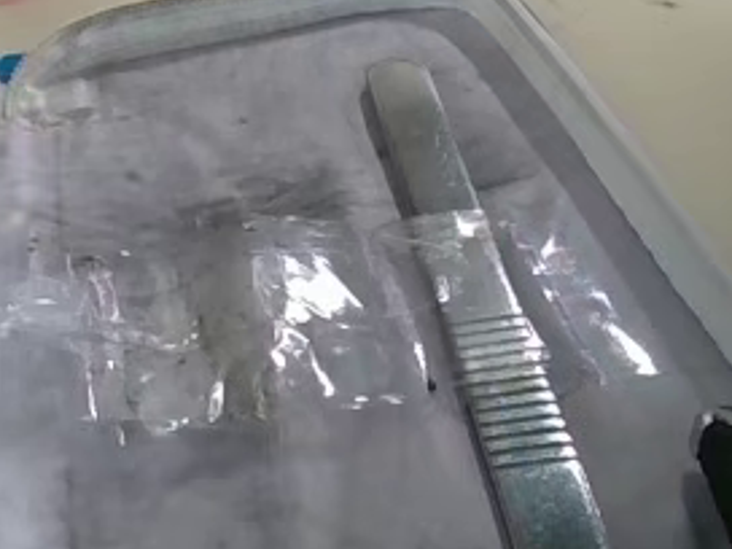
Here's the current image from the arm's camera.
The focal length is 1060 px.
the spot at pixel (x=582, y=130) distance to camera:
142 mm
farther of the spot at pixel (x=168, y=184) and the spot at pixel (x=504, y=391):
The spot at pixel (x=168, y=184)
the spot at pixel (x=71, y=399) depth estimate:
111 mm
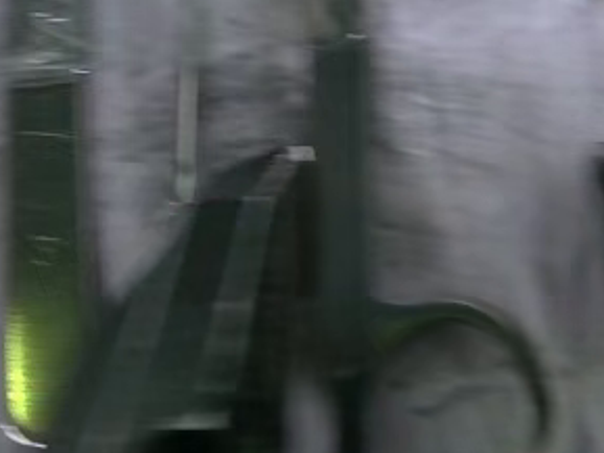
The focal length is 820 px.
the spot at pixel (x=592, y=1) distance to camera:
106 mm
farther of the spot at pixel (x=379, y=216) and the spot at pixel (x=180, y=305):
The spot at pixel (x=379, y=216)
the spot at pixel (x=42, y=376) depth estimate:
104 mm
